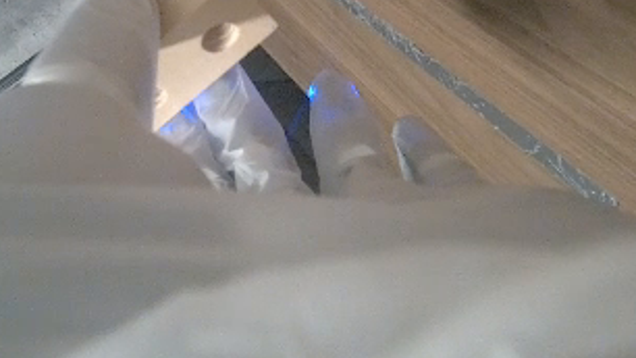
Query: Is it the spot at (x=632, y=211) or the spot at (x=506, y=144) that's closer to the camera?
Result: spot at (x=632, y=211)
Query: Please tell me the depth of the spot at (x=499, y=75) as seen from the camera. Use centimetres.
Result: 25.3
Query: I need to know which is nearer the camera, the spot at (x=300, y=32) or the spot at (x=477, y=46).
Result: spot at (x=477, y=46)
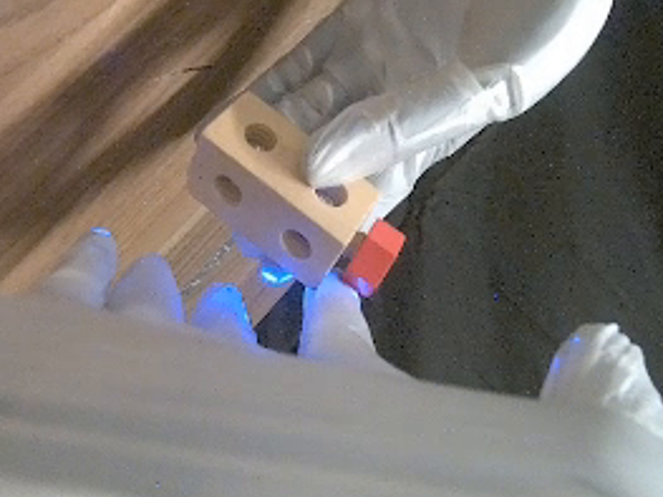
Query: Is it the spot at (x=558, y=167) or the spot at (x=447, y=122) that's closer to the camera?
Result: spot at (x=447, y=122)
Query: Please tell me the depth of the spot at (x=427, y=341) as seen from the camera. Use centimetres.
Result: 71.1
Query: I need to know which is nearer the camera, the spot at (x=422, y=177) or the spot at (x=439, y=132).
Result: spot at (x=439, y=132)
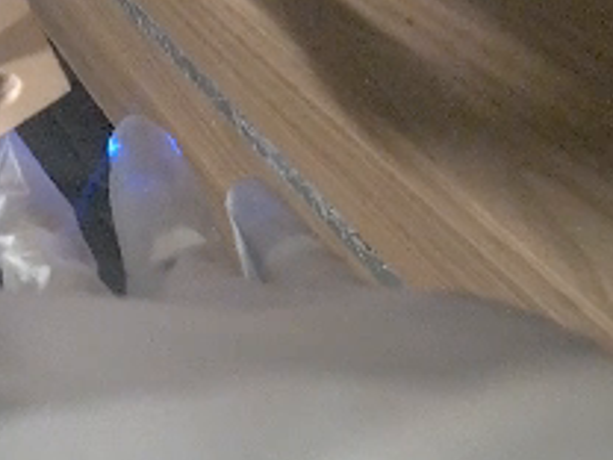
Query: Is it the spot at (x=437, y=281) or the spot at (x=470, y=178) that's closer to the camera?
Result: spot at (x=470, y=178)
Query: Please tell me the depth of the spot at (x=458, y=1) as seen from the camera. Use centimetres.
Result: 16.6
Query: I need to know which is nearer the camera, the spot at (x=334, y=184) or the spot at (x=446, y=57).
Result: spot at (x=446, y=57)
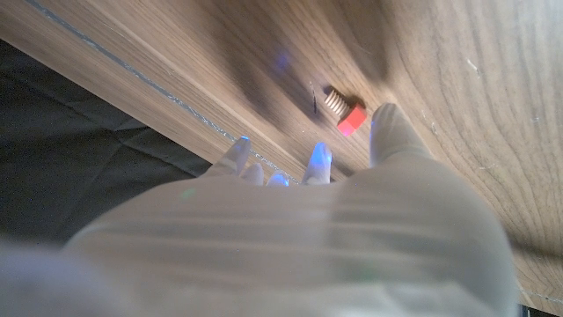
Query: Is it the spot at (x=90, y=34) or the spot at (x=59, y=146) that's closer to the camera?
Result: spot at (x=90, y=34)
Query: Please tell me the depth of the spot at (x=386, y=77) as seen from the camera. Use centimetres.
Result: 13.4
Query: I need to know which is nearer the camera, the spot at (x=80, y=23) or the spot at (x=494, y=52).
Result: spot at (x=494, y=52)
